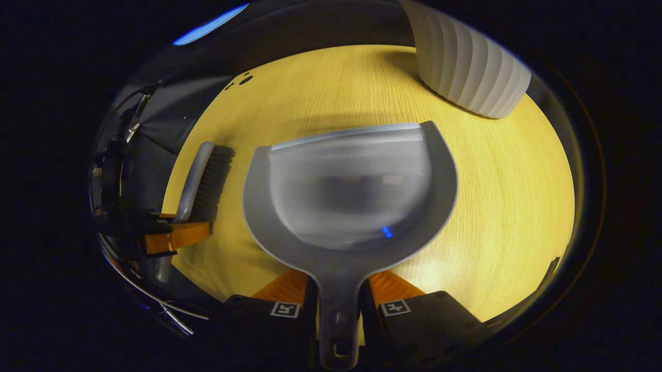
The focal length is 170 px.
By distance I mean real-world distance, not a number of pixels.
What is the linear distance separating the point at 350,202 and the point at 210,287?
0.288m

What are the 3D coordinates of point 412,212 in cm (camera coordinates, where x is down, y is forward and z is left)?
(2.4, 14.3, -7.6)

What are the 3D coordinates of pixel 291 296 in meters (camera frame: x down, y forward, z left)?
(0.075, 0.081, 0.025)

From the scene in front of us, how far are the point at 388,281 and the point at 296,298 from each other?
0.207 ft

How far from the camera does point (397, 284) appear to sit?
0.289ft

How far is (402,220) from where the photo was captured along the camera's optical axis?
0.144 metres

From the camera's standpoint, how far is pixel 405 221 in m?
0.142

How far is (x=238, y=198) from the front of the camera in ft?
0.700

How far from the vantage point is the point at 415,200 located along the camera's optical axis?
0.146m

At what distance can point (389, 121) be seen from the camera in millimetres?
202

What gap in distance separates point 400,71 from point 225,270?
525 mm

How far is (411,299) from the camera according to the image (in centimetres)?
6.3

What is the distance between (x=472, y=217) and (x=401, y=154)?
0.401ft

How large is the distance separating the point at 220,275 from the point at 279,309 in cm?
20.7

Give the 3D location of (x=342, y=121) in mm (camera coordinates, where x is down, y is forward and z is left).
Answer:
(-112, 218, -15)

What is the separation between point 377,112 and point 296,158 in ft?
0.468

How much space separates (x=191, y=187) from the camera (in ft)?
0.513

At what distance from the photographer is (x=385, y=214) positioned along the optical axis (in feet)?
0.491
